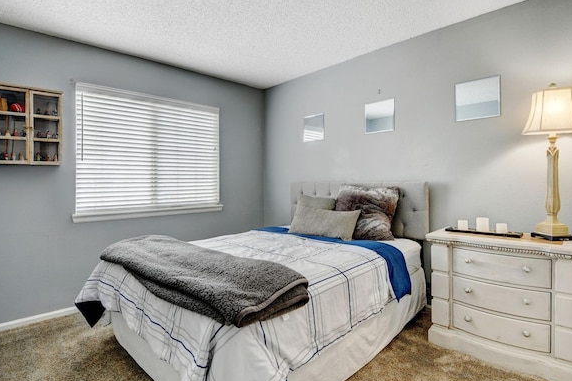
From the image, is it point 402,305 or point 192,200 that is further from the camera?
point 192,200

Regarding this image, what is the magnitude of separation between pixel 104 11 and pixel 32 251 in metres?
2.06

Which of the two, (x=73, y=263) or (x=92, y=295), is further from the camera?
(x=73, y=263)

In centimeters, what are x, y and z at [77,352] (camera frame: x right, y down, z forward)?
(-144, 112, 209)

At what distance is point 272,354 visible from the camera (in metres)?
1.29

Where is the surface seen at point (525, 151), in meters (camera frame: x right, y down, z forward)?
(1.76, -0.29, 2.41)

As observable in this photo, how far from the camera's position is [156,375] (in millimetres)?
1728

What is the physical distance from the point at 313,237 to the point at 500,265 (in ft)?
4.39

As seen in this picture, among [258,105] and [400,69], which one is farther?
[258,105]

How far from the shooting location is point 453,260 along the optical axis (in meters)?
2.26

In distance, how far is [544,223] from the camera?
2.08 m

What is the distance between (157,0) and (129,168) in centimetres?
161

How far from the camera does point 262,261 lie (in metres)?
1.68

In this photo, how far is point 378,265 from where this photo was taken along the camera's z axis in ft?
7.01

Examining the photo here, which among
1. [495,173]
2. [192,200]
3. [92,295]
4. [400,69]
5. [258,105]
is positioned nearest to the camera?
[92,295]

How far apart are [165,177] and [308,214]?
1672 millimetres

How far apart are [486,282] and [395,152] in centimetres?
143

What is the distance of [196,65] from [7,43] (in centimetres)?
163

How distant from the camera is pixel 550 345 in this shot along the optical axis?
1.89m

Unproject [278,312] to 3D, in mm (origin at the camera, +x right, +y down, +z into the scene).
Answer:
(-35, 532, 1361)

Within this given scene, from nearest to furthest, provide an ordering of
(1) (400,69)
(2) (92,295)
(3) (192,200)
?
(2) (92,295) < (1) (400,69) < (3) (192,200)

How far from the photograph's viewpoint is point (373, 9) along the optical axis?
8.10 feet

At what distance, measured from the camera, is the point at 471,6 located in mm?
2479
